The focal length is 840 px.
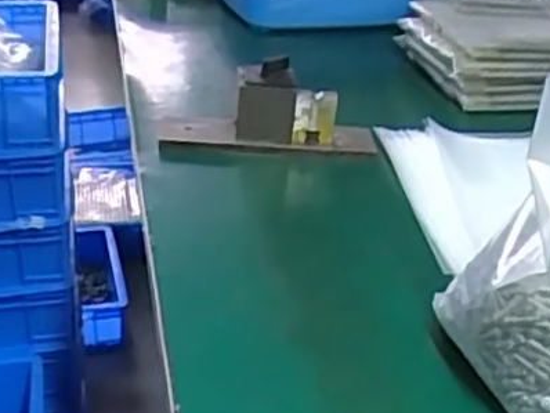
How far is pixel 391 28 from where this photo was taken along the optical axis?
1103 mm

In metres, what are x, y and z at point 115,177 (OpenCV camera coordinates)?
(-0.375, -0.068, 2.011)

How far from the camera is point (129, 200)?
192.3 cm

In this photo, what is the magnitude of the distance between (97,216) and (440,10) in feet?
3.449

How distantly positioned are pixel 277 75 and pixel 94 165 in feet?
4.430

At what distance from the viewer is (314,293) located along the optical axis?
0.620 metres

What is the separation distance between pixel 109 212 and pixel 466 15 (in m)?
1.066

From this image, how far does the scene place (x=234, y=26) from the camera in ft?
3.652

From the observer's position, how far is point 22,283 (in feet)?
3.787

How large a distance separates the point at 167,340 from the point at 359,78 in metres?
0.647

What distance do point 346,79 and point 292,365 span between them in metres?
0.663

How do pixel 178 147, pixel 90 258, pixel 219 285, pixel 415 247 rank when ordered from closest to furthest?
pixel 219 285, pixel 415 247, pixel 178 147, pixel 90 258

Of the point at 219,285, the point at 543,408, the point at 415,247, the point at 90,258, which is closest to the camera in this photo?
the point at 543,408

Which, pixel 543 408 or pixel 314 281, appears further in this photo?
pixel 314 281

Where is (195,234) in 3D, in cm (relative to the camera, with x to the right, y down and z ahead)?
(-6.3, 2.2, 68.1)

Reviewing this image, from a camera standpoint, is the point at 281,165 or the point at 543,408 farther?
the point at 281,165

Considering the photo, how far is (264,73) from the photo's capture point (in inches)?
31.01

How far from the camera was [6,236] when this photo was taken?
1114 mm

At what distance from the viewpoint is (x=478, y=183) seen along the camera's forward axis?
0.825 metres

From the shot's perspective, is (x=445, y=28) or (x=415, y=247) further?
(x=445, y=28)

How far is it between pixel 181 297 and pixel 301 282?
9.1cm

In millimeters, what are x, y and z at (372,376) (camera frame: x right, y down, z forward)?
(64, 112, 555)

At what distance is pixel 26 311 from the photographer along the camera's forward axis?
3.866 feet
